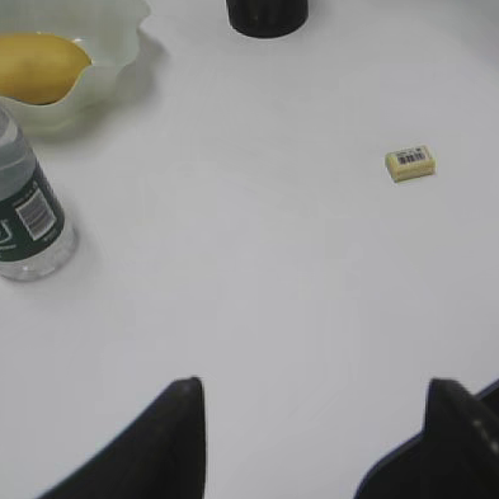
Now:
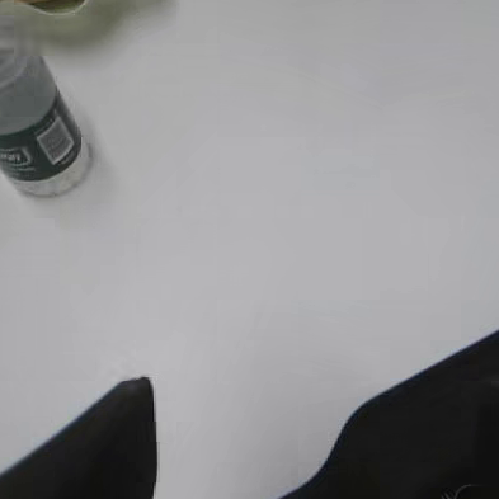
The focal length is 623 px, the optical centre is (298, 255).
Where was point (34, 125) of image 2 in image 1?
[13, 196]
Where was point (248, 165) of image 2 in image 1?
[236, 232]
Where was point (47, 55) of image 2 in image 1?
[36, 148]
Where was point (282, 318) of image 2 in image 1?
[282, 379]
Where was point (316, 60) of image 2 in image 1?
[298, 133]
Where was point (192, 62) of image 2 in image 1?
[176, 146]
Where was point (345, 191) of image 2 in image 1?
[338, 247]
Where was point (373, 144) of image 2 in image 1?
[362, 201]
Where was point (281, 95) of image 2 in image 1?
[265, 167]
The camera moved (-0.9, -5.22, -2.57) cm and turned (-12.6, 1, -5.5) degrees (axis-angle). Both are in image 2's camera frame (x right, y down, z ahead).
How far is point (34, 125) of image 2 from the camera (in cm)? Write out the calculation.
Same point in image 1: (13, 196)
Lens distortion: small
Without the rotation = (13, 196) rotated by (12.6, -1, 5.5) degrees = (-1, 22)
Disparity in y = 22 − 125 = -103 px
Pixels from centre = 22 − 255 = -233 px
Depth = (focal length × move down − pixels from centre × move ahead) / disparity = (623 × (-5.22) − (-233) × (-2.57)) / (-103) = (-3252.06 − 598.81) / (-103) = -3850.87 / (-103) = 37.4 cm
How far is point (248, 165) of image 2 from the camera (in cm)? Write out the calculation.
Same point in image 1: (236, 232)
Lens distortion: small
Without the rotation = (236, 232) rotated by (12.6, -1, 5.5) degrees = (232, 85)
Disparity in y = 85 − 165 = -80 px
Pixels from centre = 85 − 255 = -170 px
Depth = (focal length × move down − pixels from centre × move ahead) / disparity = (623 × (-5.22) − (-170) × (-2.57)) / (-80) = (-3252.06 − 436.9) / (-80) = -3688.96 / (-80) = 46.1 cm
